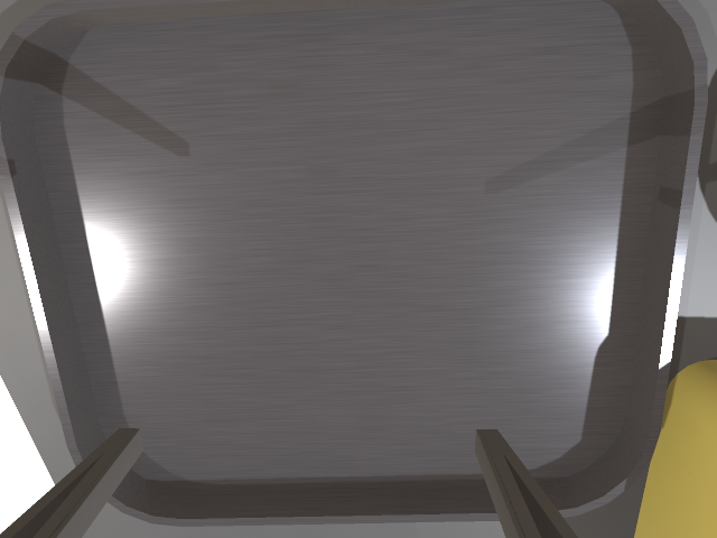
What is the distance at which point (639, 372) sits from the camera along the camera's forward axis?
0.653ft

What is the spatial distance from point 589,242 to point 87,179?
207 mm

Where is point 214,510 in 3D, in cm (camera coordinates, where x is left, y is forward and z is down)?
(6.7, 21.5, 11.2)

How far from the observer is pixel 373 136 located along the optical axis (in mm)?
181

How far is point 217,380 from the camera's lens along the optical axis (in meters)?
0.211

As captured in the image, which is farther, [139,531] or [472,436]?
[139,531]

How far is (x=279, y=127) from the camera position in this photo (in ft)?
0.594

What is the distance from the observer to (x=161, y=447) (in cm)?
22.2

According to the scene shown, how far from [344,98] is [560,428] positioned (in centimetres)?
17.4

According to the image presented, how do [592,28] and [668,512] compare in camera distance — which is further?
[668,512]

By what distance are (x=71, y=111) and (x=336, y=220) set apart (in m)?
0.112

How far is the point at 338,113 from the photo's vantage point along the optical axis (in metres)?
0.179

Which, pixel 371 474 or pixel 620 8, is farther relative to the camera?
pixel 371 474

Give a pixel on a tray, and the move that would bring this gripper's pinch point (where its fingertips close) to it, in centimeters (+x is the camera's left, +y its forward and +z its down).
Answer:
[354, 244], offset (-0.8, 10.7, -4.2)

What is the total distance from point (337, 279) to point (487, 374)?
0.262 ft

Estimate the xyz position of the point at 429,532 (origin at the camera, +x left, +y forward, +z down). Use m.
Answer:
(-0.036, 0.235, 0.134)

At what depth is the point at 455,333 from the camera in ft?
0.663

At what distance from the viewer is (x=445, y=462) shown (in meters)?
0.220
